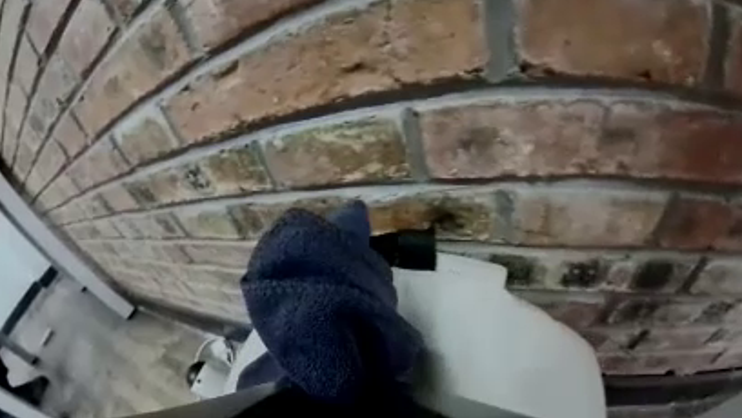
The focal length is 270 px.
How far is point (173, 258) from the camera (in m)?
0.437
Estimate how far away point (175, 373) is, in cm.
63.4
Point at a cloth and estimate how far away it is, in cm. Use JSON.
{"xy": [322, 295], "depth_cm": 9.8}
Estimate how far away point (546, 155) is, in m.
0.129
